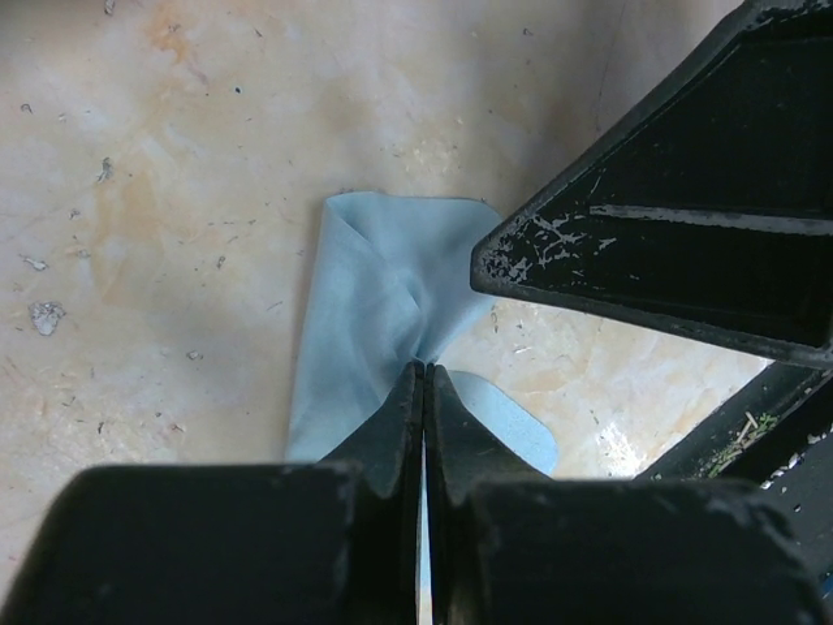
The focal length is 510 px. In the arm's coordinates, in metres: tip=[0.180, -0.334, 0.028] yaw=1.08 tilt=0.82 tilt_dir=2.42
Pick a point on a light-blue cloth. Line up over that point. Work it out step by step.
Light-blue cloth: at (392, 296)
Going straight down, the gripper lands at: (415, 368)
Offset right in the picture: about -0.007 m
Offset up in the picture: about 0.024 m
Picture right, in the arm's axes = (cos(yaw), sin(yaw)) = (cos(1.08), sin(1.08)) = (0.471, 0.882)
Picture up, in the arm's axes = (-sin(yaw), cos(yaw)) = (-0.882, 0.471)
Move = offset right * picture right + offset up * picture up = -0.007 * (0.471, 0.882) + 0.024 * (-0.882, 0.471) = (-0.024, 0.005) m
Goal = tip + move = (0.180, -0.334) + (-0.024, 0.005) = (0.156, -0.329) m
Length of the move = sqrt((-0.024)^2 + 0.005^2) = 0.025 m
Lined up to begin with (within 0.02 m)? 0.025 >= 0.02, so no
